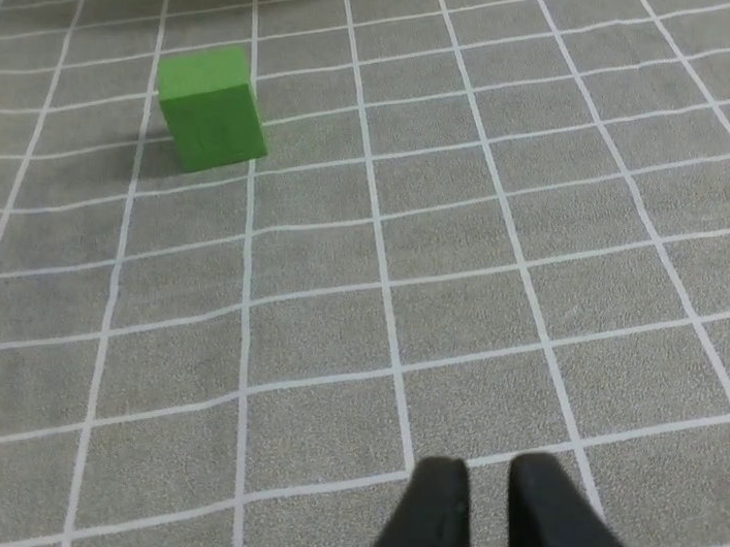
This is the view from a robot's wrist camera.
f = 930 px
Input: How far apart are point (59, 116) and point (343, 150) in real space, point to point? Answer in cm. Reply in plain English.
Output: Estimated: 14.3 centimeters.
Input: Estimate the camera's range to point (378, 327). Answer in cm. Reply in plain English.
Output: Close to 31.0 centimeters.
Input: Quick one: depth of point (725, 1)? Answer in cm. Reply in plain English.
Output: Maybe 43.6 centimeters.
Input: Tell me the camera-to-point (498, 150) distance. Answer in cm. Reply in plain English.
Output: 37.5 centimeters, roughly.
